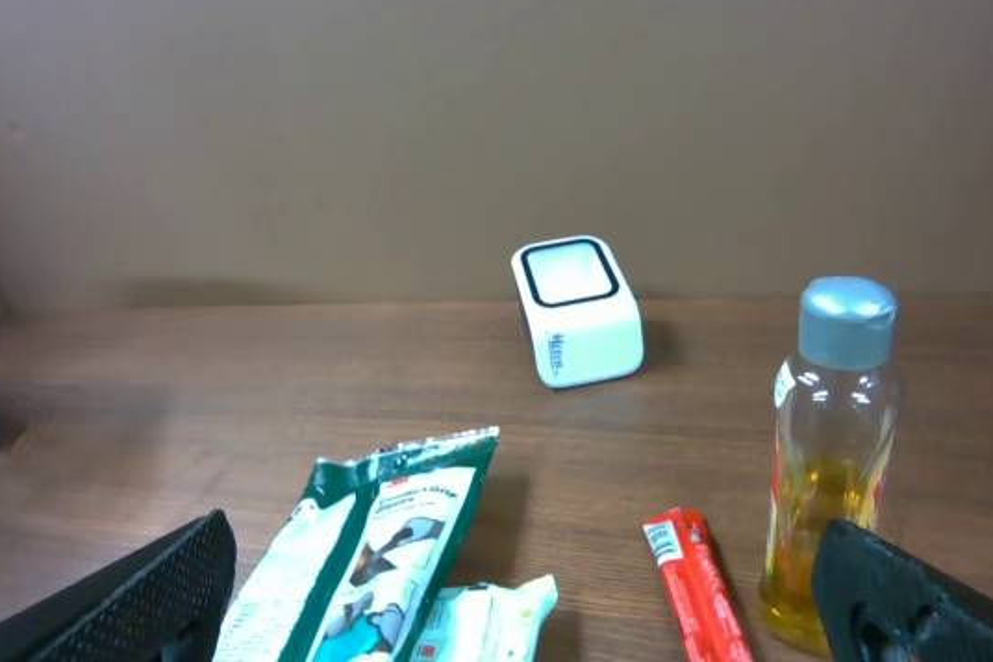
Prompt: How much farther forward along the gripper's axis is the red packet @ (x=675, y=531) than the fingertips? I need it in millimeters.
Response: 176 millimeters

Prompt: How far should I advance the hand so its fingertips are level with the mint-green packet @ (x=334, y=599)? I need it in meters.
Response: 0.138 meters

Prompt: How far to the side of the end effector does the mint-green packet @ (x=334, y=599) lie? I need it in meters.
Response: 0.094 meters to the left

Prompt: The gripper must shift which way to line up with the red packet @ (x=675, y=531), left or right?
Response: right

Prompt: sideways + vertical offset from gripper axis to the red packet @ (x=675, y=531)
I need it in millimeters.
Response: 80 millimeters to the right; 162 millimeters down

